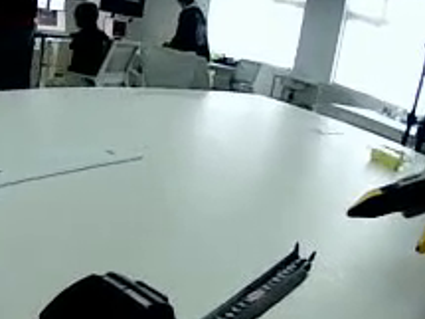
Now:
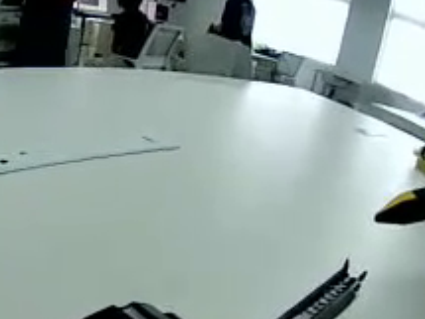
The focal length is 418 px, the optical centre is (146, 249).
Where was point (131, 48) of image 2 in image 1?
[90, 66]
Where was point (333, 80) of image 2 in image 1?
[291, 83]
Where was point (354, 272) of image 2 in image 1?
[305, 253]
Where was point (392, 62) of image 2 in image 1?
[348, 62]
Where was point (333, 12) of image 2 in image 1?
[288, 17]
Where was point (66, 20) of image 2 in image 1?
[29, 42]
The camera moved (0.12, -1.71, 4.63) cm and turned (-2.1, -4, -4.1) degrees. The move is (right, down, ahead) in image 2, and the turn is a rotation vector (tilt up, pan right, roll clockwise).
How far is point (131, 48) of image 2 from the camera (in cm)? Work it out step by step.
Match in image 1: (90, 66)
Lens distortion: too large to triangulate
Depth by eye ≈ 327.0 cm
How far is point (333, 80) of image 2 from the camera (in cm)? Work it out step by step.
Match in image 1: (291, 83)
Lens distortion: too large to triangulate
Depth by eye ≈ 510.8 cm
